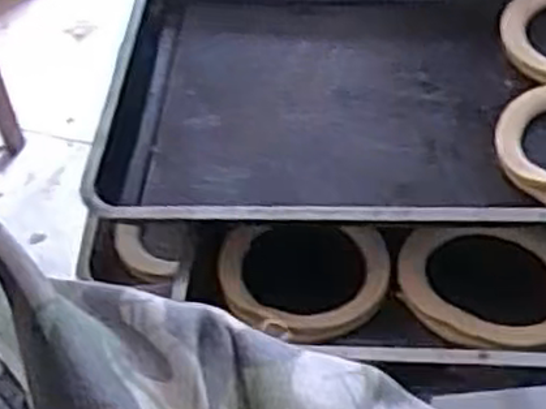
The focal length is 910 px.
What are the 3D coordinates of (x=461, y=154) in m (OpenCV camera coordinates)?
(0.192, -0.051, 0.913)

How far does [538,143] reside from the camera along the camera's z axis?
0.922 m

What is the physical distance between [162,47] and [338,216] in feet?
1.249

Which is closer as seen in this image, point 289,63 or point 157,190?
point 157,190

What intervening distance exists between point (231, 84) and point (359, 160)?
0.625 ft

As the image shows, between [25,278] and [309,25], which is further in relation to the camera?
[309,25]

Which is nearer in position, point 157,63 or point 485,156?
point 485,156

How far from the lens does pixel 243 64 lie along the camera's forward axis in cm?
107.5

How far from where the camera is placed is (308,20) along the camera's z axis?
1142 mm

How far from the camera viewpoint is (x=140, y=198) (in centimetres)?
87.3

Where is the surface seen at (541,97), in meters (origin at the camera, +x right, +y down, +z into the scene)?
(0.290, -0.116, 0.963)

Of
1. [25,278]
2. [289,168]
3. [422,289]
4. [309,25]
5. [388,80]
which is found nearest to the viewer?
[25,278]

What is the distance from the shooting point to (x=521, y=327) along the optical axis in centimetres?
83.1

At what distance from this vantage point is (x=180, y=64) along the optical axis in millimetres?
1070

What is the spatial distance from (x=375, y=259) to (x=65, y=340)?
0.601 metres

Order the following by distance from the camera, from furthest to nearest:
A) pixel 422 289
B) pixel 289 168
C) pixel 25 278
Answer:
pixel 289 168 → pixel 422 289 → pixel 25 278

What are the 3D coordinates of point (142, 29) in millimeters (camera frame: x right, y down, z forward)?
(-150, -203, 1064)

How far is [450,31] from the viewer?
3.622 ft

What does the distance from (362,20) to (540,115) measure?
0.284 meters

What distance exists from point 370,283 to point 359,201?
9.2 cm

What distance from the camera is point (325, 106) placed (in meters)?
1.002

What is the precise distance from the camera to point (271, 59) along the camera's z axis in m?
1.075

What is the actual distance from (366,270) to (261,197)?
0.124 metres
